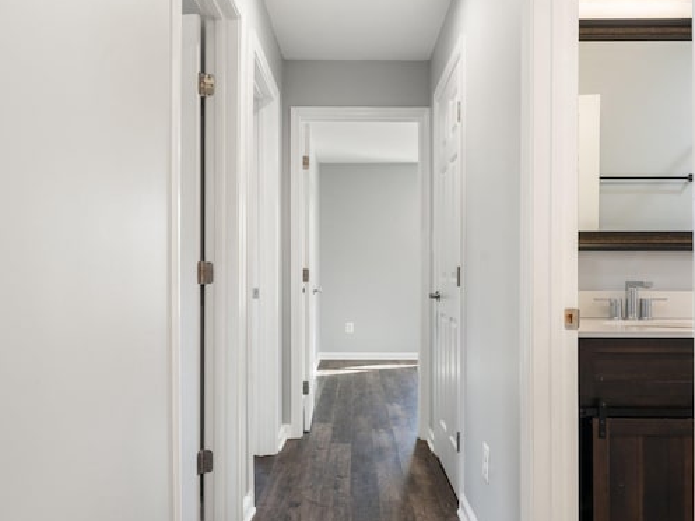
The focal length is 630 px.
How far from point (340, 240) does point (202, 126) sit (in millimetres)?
5121

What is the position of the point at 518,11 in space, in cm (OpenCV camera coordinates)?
(52, -75, 190)

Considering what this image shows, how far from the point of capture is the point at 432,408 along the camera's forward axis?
3956 mm

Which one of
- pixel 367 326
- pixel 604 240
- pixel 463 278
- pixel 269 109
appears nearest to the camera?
pixel 604 240

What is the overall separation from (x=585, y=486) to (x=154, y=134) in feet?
4.93

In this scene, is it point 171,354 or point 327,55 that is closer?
point 171,354

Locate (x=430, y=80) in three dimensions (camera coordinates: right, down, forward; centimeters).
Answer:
(55, -119, 416)

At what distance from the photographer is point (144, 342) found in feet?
4.67

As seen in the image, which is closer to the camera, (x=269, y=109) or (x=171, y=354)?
(x=171, y=354)

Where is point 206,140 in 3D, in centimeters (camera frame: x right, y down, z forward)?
(-56, -48, 257)

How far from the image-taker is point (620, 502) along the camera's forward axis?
1.73 m

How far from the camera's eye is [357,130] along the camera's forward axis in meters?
5.95

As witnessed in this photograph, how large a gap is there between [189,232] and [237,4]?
93 centimetres

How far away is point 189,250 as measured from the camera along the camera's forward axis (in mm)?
2494

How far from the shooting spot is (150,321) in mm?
1454

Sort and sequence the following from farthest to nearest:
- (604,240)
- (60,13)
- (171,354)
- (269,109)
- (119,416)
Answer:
(269,109) → (604,240) → (171,354) → (119,416) → (60,13)

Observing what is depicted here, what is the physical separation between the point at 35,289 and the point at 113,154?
0.38 m

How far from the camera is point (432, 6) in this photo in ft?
11.1

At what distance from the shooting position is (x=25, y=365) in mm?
945

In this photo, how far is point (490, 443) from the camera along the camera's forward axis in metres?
2.28

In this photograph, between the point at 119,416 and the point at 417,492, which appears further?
the point at 417,492

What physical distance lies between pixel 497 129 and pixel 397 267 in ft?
18.0

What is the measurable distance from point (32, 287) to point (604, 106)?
2189 millimetres
